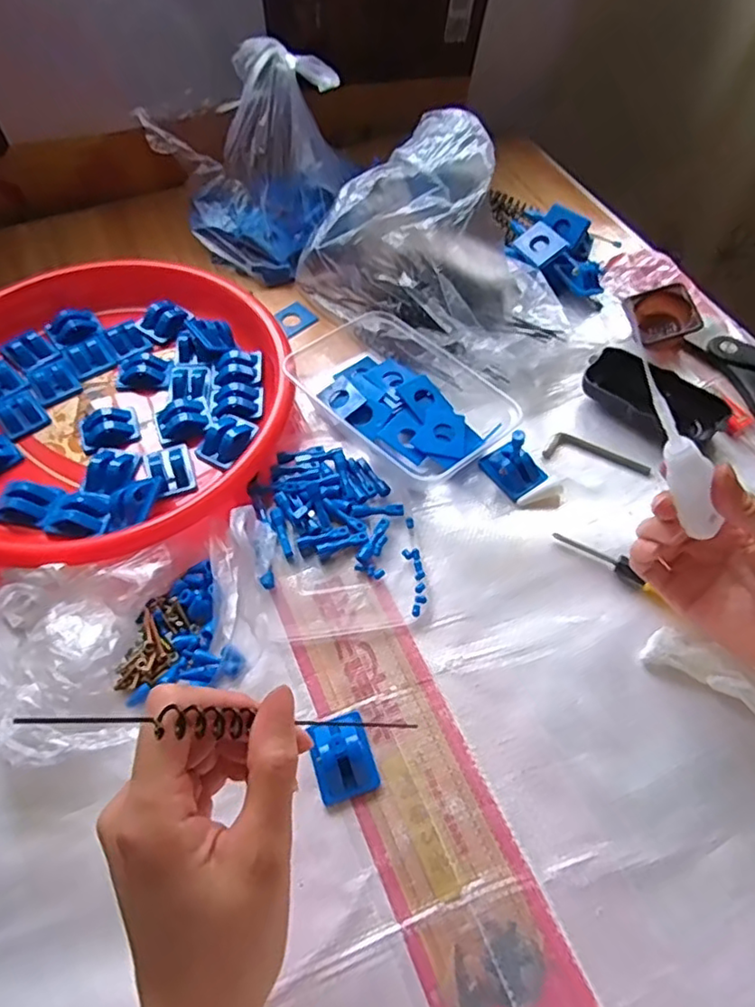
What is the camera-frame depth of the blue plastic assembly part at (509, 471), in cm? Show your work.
Edge pixels: (497, 449), (531, 492)
True span across the line of sight ≈ 4.1 cm
Apparent span = √((531 - 497)² + (492 - 449)²) = 55 px
Focal length ≈ 620 px
Depth = focal length × true span / apparent span = 620 × 4.1 / 55 = 46.2 cm
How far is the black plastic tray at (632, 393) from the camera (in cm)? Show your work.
Edge pixels: (588, 366), (714, 435)
True span across the line of sight ≈ 11.4 cm
Apparent span = √((714 - 588)² + (435 - 366)²) = 144 px
Depth = focal length × true span / apparent span = 620 × 11.4 / 144 = 49.1 cm
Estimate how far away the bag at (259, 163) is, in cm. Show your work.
Edge pixels: (256, 37), (279, 285)
True span across the line of sight ≈ 22.5 cm
Apparent span = √((279 - 256)² + (285 - 37)²) = 249 px
Depth = focal length × true span / apparent span = 620 × 22.5 / 249 = 56.0 cm
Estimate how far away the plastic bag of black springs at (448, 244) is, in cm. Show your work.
Edge pixels: (426, 113), (533, 369)
True span across the line of sight ≈ 23.3 cm
Apparent span = √((533 - 426)² + (369 - 113)²) = 277 px
Depth = focal length × true span / apparent span = 620 × 23.3 / 277 = 52.2 cm
